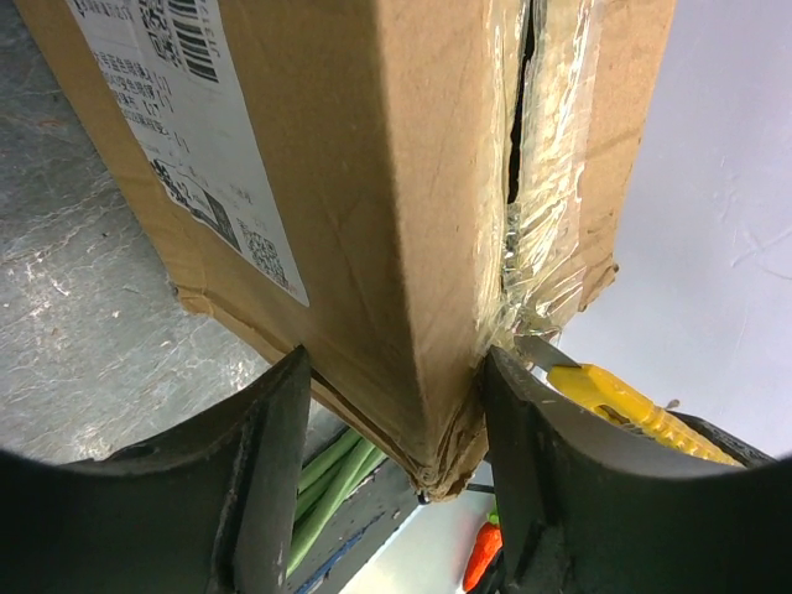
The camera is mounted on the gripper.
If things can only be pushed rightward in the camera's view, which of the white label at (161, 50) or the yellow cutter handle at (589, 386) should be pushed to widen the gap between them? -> The yellow cutter handle.
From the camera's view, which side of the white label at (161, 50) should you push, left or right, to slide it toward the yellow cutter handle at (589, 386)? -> Left.
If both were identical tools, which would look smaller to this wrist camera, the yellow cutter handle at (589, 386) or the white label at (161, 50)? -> The yellow cutter handle.
